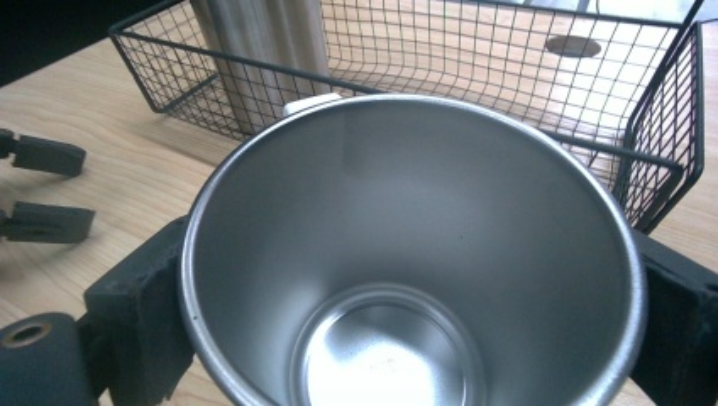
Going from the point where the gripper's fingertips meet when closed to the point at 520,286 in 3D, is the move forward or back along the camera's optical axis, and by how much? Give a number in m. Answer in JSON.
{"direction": "back", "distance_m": 0.021}

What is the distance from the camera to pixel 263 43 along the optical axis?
0.819ft

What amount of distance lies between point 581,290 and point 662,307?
13mm

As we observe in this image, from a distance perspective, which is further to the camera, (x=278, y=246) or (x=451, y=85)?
(x=451, y=85)

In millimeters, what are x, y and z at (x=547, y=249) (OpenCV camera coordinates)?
(44, 11, 85)

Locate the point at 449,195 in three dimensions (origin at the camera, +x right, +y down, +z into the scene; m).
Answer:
(0.025, -0.002, 0.101)

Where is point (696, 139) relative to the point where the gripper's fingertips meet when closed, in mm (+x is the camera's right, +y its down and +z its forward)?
(126, -32, 33)

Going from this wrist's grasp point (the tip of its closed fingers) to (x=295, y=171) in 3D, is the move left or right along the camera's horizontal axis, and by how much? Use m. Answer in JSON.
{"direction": "left", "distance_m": 0.025}

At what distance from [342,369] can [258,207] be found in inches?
2.09

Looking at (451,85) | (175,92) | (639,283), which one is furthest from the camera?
(175,92)

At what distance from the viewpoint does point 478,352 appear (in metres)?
0.10

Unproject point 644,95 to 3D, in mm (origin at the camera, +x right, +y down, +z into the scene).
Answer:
(205, -77, 261)

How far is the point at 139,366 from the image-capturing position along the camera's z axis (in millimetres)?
61

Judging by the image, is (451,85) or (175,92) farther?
(175,92)

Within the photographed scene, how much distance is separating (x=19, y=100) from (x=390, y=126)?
49.0 centimetres

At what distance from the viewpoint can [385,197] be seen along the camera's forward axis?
0.347 ft

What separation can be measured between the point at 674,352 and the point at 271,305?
83 millimetres

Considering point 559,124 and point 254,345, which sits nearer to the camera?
point 254,345

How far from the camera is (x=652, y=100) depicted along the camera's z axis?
23.5cm

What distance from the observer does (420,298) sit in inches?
4.65

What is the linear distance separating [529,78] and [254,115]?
0.796 feet

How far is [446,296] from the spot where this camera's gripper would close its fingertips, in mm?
29

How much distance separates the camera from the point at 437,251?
109 millimetres

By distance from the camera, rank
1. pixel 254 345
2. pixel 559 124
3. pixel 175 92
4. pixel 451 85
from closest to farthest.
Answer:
1. pixel 254 345
2. pixel 559 124
3. pixel 451 85
4. pixel 175 92

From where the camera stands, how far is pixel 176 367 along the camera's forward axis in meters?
0.07

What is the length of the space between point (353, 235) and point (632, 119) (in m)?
0.27

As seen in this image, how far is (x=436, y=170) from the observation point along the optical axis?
99 mm
